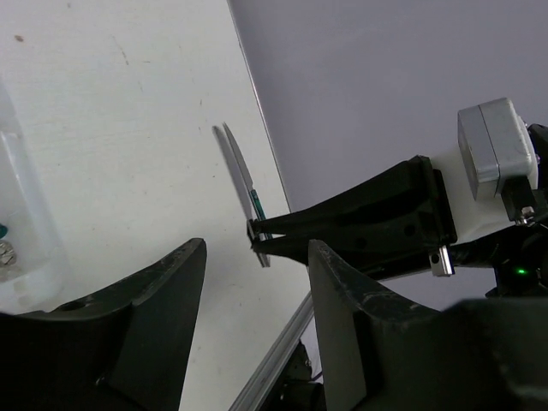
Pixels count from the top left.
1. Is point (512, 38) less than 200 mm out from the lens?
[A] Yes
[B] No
[B] No
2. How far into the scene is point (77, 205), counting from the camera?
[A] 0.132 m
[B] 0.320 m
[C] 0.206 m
[B] 0.320 m
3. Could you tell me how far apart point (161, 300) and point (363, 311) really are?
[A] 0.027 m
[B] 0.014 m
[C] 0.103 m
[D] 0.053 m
[D] 0.053 m
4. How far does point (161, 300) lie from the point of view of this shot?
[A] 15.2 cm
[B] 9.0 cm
[B] 9.0 cm
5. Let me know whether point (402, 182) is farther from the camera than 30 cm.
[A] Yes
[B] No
[B] No
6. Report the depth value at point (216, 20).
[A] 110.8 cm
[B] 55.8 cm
[B] 55.8 cm
